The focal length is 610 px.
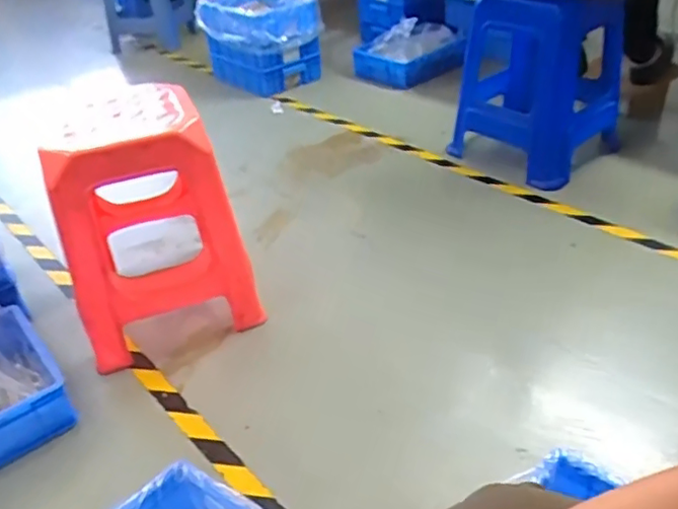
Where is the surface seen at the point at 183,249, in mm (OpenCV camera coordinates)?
(-460, -14, 1828)

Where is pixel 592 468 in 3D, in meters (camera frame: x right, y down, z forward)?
(0.350, 0.296, 0.832)

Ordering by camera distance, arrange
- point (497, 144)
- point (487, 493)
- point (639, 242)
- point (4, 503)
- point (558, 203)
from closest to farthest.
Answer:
1. point (487, 493)
2. point (4, 503)
3. point (639, 242)
4. point (558, 203)
5. point (497, 144)

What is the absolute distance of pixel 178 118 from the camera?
136.6cm

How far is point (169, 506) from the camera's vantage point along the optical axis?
911 mm

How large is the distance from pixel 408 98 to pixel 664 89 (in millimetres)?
1118

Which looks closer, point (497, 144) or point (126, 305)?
point (126, 305)

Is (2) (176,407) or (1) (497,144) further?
(1) (497,144)

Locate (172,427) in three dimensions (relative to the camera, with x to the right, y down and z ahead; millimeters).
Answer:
(-306, 318, 1133)

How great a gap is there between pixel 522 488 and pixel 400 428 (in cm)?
79.7

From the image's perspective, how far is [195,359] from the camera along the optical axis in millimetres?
1315

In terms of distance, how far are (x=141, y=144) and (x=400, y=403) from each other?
0.711 metres

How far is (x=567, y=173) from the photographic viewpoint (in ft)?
5.220

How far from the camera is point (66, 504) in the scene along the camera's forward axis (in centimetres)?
105.0

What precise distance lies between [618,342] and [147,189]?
1.094m

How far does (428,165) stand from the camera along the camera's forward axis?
6.239 feet

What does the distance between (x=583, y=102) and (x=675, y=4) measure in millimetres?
295

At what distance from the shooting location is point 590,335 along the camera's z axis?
3.978 ft

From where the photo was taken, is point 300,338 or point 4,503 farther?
point 300,338

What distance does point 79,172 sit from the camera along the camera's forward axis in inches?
43.77

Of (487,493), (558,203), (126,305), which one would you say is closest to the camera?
(487,493)

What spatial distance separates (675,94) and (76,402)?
1666 millimetres

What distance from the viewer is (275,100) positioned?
9.155ft
